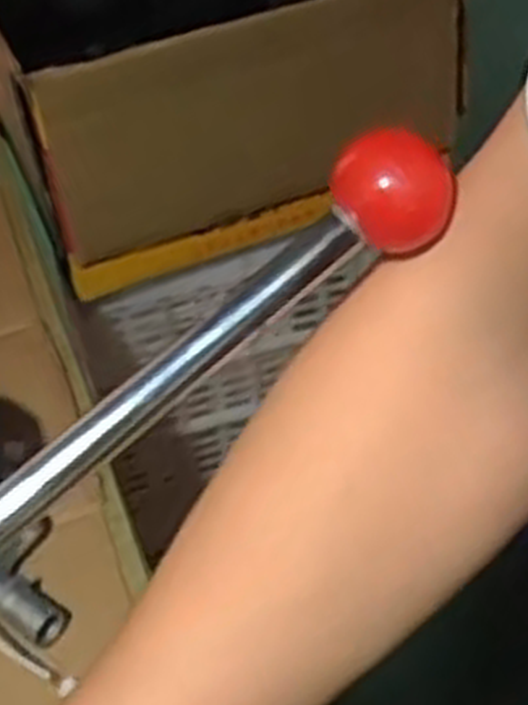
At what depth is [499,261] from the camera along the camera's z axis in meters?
0.333

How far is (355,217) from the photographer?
329 millimetres

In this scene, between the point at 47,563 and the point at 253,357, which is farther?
the point at 253,357

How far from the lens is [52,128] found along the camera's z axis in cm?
91.6

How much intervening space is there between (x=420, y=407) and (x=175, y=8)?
3.324ft

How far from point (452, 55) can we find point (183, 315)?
382 millimetres

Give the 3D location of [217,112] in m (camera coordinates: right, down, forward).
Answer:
(-0.039, -0.201, 0.965)

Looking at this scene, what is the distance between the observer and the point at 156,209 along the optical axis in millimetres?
1012

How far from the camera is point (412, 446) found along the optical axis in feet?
1.121

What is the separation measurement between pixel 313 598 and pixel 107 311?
0.831 m

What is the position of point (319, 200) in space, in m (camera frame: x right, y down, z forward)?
(0.053, -0.144, 1.099)

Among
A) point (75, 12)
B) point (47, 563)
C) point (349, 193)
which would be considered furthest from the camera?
point (75, 12)

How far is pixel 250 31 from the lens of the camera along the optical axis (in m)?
0.934

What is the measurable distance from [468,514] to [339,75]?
69.8 centimetres

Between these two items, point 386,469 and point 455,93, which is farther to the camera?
point 455,93

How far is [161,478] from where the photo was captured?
4.174 feet

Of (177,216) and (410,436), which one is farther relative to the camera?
(177,216)

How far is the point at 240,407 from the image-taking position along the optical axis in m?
1.317

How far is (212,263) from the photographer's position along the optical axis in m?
1.162

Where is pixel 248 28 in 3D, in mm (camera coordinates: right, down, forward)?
(-13, -265, 932)

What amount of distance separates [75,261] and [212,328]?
726 mm

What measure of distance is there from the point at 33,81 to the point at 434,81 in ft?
1.201

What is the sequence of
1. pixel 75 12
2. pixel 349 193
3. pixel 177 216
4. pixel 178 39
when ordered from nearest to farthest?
pixel 349 193
pixel 178 39
pixel 177 216
pixel 75 12
